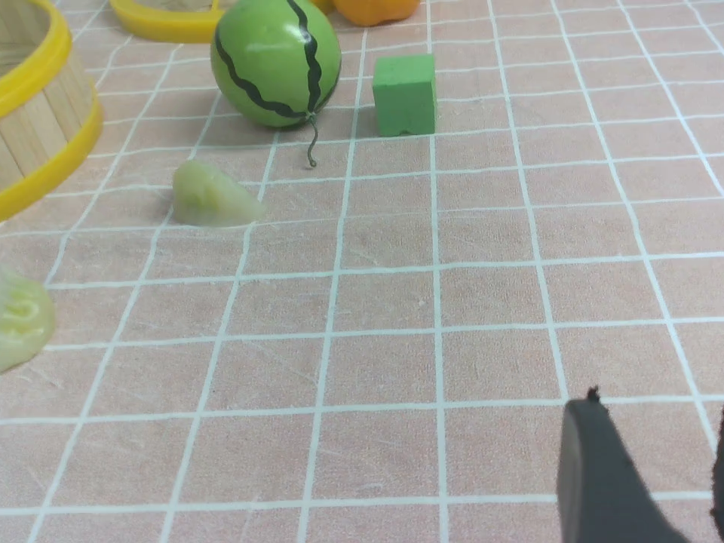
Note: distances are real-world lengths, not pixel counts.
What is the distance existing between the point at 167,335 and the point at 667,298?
22.0 cm

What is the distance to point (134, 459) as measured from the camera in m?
0.264

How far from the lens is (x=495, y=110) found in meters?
0.422

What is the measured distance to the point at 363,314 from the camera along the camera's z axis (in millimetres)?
305

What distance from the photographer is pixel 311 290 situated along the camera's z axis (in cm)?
32.1

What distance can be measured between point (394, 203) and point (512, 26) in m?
0.222

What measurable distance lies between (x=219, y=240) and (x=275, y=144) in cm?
9.4

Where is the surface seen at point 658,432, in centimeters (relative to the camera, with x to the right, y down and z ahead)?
(10.7, 5.8, 24.3)

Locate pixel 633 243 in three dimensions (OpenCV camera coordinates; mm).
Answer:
(127, -13, 317)

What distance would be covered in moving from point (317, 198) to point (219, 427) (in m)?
0.150

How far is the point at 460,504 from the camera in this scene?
23.2cm

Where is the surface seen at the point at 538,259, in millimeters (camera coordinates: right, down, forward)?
(83, -5, 317)

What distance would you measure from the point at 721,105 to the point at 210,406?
333 mm

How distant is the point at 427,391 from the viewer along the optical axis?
27.0 cm

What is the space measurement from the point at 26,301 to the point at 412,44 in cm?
32.0

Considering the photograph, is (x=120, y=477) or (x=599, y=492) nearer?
(x=599, y=492)

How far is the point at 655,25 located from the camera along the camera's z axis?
48.0 centimetres

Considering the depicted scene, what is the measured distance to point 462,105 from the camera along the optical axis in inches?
17.00

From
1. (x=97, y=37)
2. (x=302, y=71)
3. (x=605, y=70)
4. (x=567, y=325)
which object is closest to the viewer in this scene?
(x=567, y=325)

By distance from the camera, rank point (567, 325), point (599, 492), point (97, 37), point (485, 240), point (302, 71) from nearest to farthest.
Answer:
1. point (599, 492)
2. point (567, 325)
3. point (485, 240)
4. point (302, 71)
5. point (97, 37)

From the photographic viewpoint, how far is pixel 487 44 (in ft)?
1.596

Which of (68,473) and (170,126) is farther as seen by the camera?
(170,126)

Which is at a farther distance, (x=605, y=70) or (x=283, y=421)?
(x=605, y=70)
